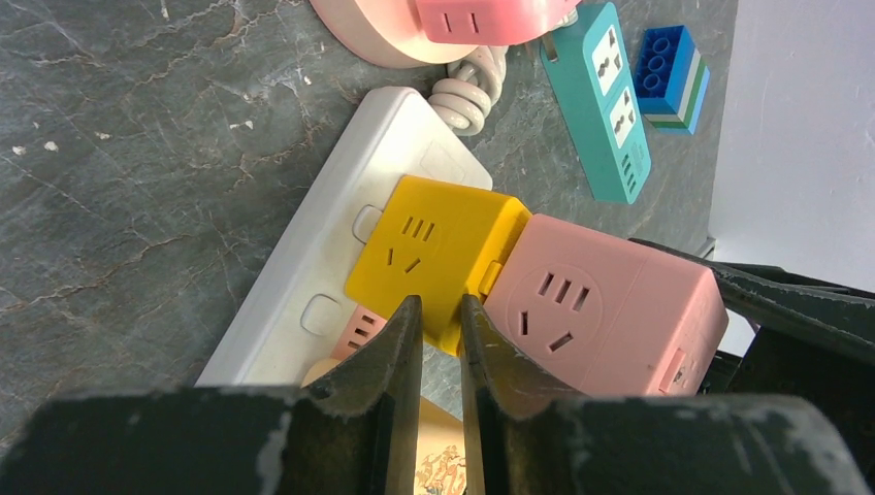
**Question:** From the camera's view, the space between the yellow cube at (x=448, y=231) and the pink plug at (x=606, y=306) lies on which side of the pink plug, left or right?
**Answer:** left

**Question:** For a person facing the camera, which one is on their left, the pink plug or the yellow cube at (x=448, y=231)?
**Answer:** the pink plug

